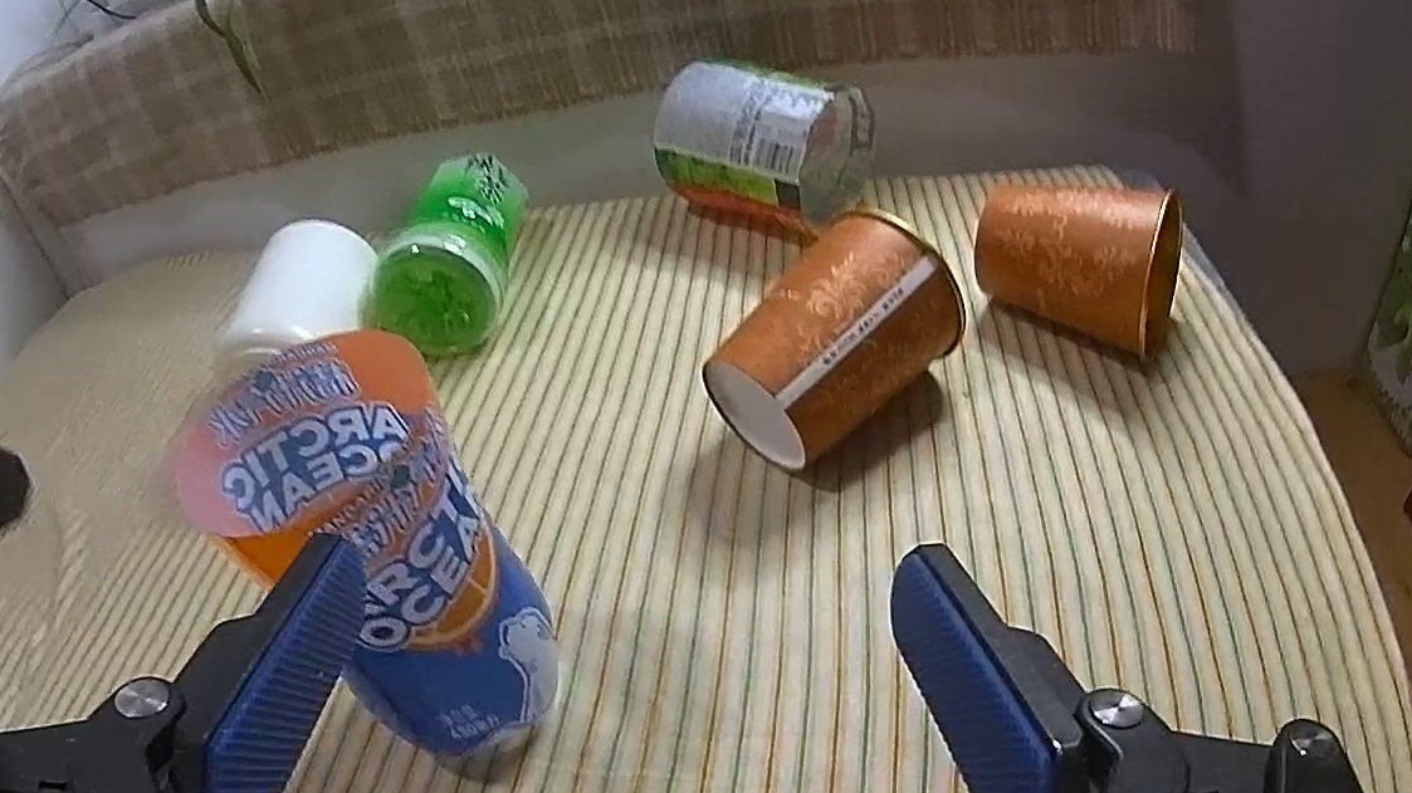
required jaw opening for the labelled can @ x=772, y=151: 0.081 metres
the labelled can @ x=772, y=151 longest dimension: 0.121 metres
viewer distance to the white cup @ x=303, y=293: 0.340 metres
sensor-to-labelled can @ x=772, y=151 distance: 0.369 metres
